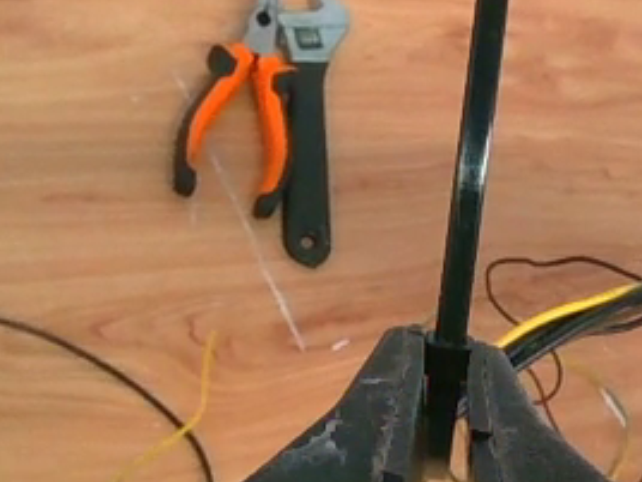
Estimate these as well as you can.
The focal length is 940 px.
<question>Where along the depth axis is the surface at (257, 41), counting from the camera, in centimeters?</question>
<answer>51.3</answer>
<question>farther from camera: the surface at (444, 363) than the surface at (39, 190)? Write 1 for yes and 0 for no.</question>
<answer>0</answer>
<question>What's the z-distance of the surface at (238, 468) from the camera, in centimeters?</question>
<answer>40.6</answer>
<question>What distance separates the surface at (252, 209) from the camera, in centimeters?</question>
<answer>47.8</answer>
<question>whats closer to the camera the surface at (578, 466) or the surface at (39, 164)</question>
<answer>surface at (578, 466)</answer>
<question>Determine the distance from the surface at (257, 41) to the surface at (252, 209). Use centimeters.</question>
<answer>9.8</answer>
<question>In the actual world, the surface at (444, 363) is how far from the surface at (578, 466), in centimeters?</question>
<answer>4.1</answer>
<question>Give me the direct distance from the surface at (39, 190) to the surface at (39, 164). Use centimeters.</question>
<answer>1.5</answer>
